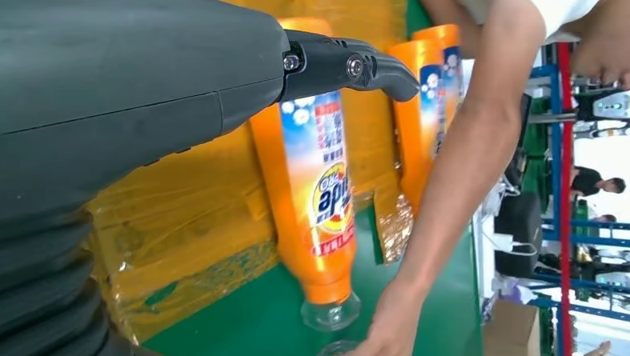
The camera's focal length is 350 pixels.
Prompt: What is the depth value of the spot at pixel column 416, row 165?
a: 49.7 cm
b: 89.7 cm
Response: a: 49.7 cm

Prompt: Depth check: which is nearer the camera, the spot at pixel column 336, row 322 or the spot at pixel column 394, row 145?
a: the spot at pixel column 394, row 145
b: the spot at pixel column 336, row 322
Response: b: the spot at pixel column 336, row 322

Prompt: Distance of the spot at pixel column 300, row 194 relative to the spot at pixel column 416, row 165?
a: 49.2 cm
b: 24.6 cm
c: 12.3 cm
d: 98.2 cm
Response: b: 24.6 cm

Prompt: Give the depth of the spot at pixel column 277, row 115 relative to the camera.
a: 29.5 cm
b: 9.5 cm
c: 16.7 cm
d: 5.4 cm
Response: a: 29.5 cm

